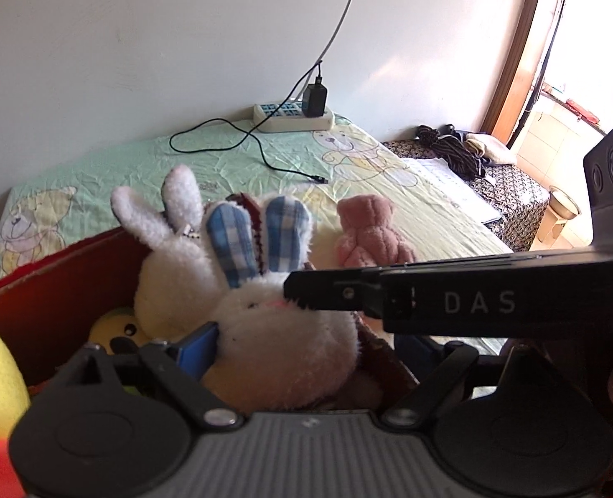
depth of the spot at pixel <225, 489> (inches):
1.5
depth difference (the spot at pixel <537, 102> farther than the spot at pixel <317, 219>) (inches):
31.4
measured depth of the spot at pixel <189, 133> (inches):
22.6
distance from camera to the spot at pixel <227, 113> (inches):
24.3
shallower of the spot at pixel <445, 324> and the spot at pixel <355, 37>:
spot at pixel <445, 324>
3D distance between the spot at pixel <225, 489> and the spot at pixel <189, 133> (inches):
25.4
